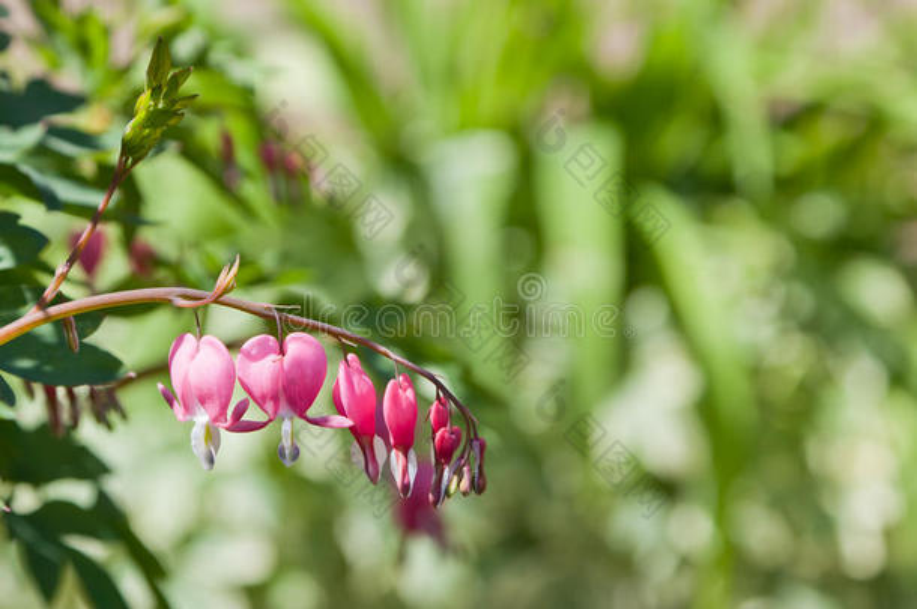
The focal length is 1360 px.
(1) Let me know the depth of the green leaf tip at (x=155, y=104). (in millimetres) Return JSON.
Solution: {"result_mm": 274}
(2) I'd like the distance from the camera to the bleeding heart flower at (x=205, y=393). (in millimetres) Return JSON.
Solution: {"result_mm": 279}
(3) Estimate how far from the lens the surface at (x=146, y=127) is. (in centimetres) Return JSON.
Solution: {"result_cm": 27.5}
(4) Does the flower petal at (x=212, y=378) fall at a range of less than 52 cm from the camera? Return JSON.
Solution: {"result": true}
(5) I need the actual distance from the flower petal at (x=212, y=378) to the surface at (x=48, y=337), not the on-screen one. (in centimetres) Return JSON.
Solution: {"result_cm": 5.6}
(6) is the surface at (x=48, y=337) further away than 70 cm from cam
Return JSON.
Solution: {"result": false}
